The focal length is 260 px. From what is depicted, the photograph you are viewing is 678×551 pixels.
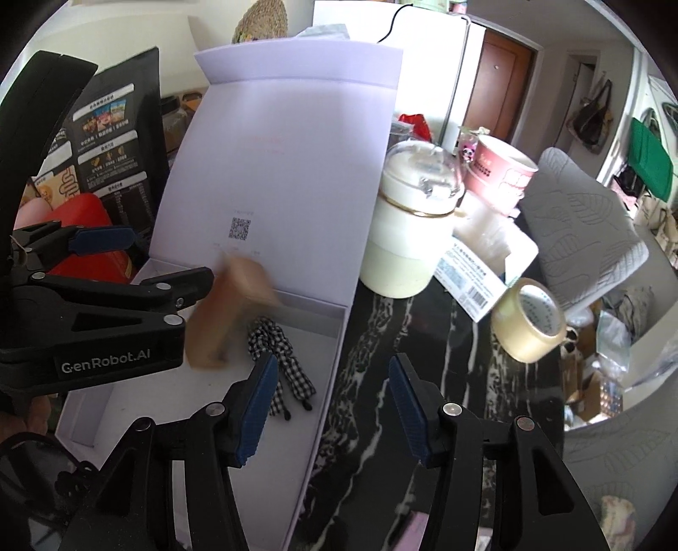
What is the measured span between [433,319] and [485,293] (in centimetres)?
6.9

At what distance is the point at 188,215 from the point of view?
223mm

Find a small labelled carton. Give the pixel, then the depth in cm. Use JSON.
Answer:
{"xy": [479, 280], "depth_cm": 26.3}

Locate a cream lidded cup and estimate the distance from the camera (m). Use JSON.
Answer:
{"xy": [407, 237], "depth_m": 0.223}

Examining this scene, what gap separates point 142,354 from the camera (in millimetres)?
71

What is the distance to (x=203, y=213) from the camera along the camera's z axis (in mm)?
221

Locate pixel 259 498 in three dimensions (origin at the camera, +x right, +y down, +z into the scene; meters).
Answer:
(-0.060, 0.171, 0.156)

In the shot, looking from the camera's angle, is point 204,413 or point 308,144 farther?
point 308,144

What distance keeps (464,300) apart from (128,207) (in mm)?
412

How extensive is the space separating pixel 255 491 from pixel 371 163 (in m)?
0.29

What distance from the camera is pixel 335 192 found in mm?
209

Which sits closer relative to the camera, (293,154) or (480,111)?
(293,154)

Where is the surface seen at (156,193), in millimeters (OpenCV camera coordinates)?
(-197, -107, 227)

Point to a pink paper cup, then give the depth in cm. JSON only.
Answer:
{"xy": [500, 170], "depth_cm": 22.9}

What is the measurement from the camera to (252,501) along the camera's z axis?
0.504 ft

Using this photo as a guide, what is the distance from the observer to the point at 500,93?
2096mm

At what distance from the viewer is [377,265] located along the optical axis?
261 millimetres

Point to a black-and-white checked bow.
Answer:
(276, 352)

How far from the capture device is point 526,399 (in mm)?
223

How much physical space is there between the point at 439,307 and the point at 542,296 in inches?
5.98

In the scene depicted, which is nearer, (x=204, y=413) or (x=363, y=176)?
(x=204, y=413)
